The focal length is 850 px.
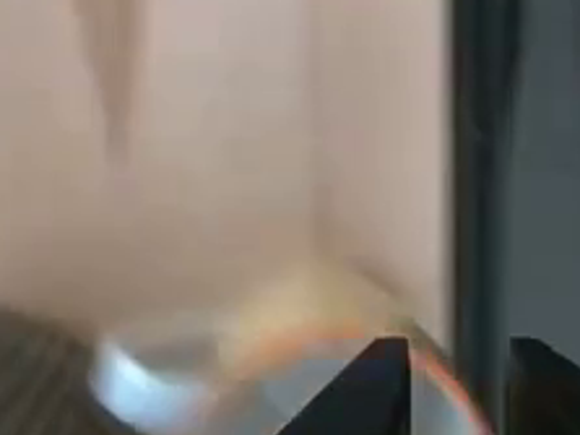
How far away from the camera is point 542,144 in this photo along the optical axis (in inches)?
45.42

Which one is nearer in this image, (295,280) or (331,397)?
(331,397)

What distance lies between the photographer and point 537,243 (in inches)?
46.37

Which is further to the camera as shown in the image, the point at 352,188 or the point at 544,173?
the point at 544,173

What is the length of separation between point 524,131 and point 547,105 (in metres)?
0.048

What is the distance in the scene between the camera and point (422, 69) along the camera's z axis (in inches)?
12.29

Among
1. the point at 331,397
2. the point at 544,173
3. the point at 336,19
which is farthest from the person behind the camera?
the point at 544,173

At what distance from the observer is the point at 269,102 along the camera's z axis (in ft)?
1.032

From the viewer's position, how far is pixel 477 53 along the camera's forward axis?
311 millimetres

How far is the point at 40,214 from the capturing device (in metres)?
0.322

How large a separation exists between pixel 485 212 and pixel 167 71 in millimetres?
130

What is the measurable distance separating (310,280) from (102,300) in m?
0.079

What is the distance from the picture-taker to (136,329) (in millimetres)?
331

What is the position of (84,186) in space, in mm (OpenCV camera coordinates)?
(-74, -11, 320)

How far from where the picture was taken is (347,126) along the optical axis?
316 mm

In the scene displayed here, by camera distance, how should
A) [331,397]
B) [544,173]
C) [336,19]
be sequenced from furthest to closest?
1. [544,173]
2. [336,19]
3. [331,397]

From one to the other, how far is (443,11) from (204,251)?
12.6 cm

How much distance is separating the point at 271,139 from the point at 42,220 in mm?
89

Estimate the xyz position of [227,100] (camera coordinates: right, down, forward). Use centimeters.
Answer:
(-2.2, -4.3, 31.4)

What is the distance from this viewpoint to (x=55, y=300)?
32.9 cm

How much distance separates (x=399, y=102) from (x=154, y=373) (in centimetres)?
13.6

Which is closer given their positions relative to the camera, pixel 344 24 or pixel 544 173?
pixel 344 24

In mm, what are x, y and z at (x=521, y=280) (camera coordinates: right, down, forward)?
(336, 90, 1191)
